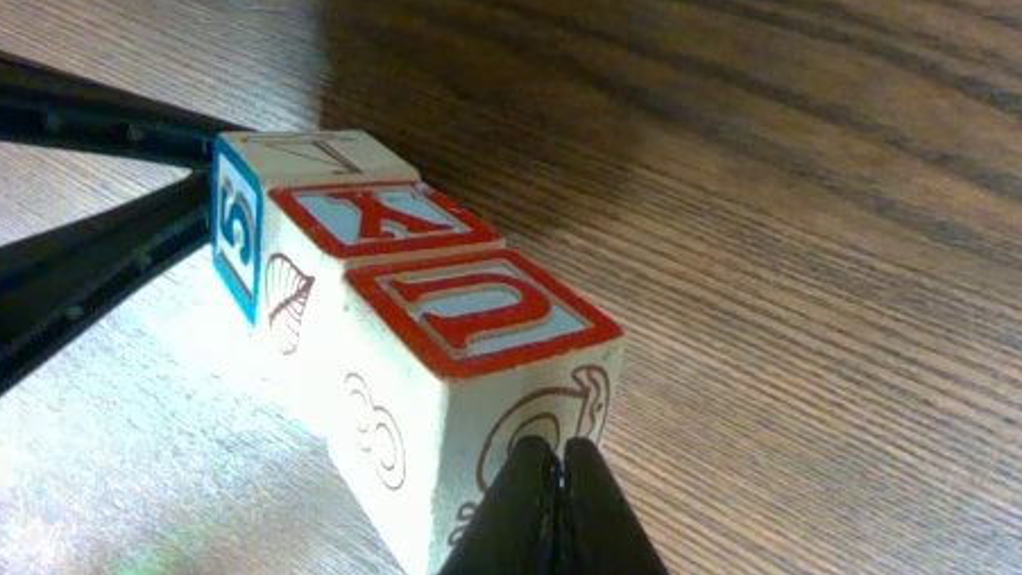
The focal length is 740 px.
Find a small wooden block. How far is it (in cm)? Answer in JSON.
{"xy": [472, 363], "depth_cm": 9.1}
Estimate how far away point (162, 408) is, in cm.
22.8
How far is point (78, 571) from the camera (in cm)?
28.1
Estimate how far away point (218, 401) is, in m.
0.21
